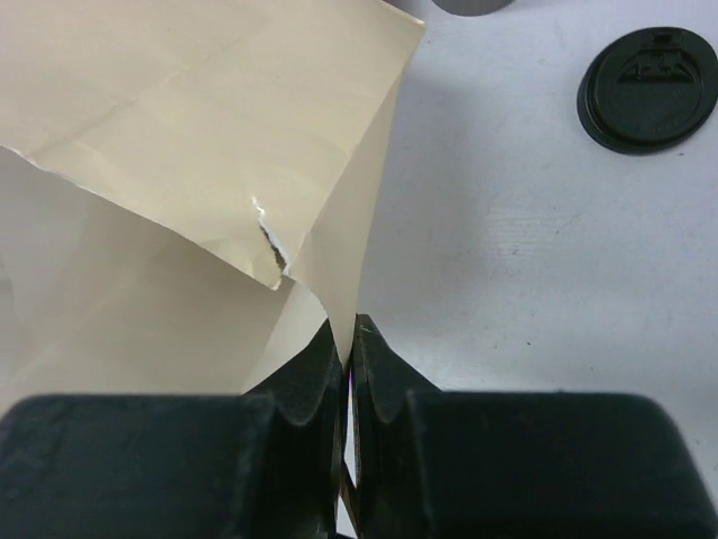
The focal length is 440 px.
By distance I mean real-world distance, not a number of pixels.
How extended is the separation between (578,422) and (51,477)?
37 mm

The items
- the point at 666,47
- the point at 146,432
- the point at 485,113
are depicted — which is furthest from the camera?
the point at 485,113

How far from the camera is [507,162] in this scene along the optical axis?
14.43 inches

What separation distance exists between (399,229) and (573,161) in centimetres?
15.1

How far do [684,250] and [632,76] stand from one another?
132 millimetres

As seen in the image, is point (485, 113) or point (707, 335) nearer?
point (707, 335)

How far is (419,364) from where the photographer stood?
0.384 m

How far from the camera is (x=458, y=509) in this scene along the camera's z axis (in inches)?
1.14

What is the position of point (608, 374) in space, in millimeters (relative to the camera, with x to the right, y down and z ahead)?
(192, 81, 333)

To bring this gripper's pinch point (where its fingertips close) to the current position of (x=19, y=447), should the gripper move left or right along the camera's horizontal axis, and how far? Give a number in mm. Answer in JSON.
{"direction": "left", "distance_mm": 21}

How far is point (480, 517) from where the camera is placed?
0.093 ft

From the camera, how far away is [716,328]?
31.1cm

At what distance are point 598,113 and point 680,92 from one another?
2.05 inches

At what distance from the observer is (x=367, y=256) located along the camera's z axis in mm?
404

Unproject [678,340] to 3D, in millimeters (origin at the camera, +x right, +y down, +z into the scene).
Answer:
(235, 53, 319)

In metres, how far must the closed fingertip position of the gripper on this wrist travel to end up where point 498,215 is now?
0.257

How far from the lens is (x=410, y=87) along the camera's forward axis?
1.309ft

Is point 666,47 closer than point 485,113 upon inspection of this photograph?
Yes

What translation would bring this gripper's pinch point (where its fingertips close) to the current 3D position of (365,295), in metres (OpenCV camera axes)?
(0.011, 0.007, 0.254)

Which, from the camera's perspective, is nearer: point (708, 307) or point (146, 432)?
point (146, 432)

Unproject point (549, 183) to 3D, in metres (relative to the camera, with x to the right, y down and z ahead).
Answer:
(0.155, -0.068, 0.355)

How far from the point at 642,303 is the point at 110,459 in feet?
1.236

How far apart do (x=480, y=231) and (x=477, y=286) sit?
0.046m

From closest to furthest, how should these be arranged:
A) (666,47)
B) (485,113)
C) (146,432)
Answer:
(146,432) → (666,47) → (485,113)

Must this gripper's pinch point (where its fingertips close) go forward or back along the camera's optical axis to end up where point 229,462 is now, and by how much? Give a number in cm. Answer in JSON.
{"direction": "back", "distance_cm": 11.7}

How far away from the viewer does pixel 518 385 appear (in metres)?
0.355

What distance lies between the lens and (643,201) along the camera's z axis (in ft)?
1.085
